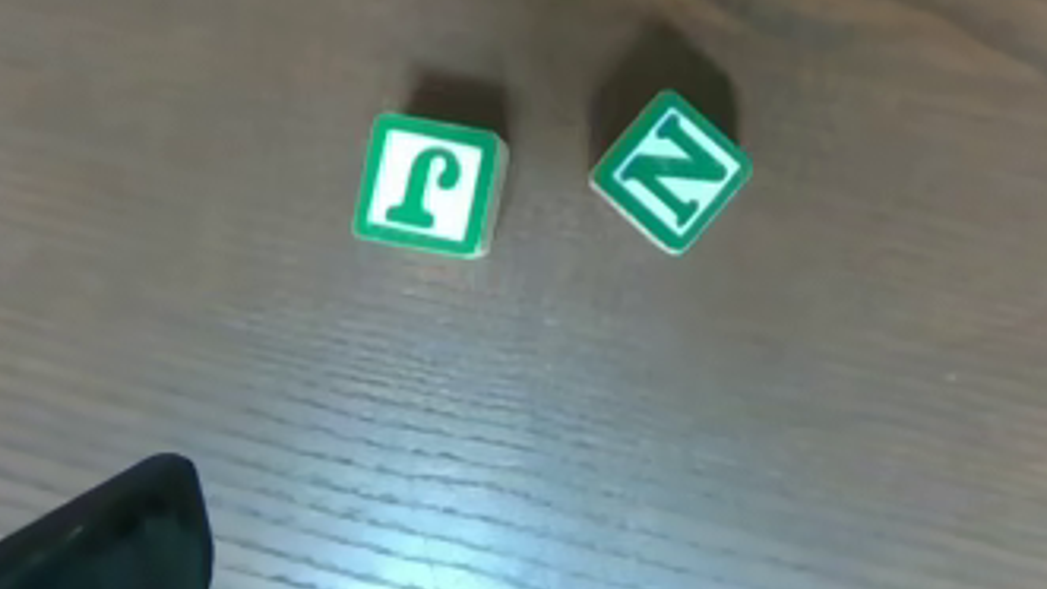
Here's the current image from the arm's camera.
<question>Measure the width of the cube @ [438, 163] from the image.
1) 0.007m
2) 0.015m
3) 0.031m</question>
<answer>3)</answer>
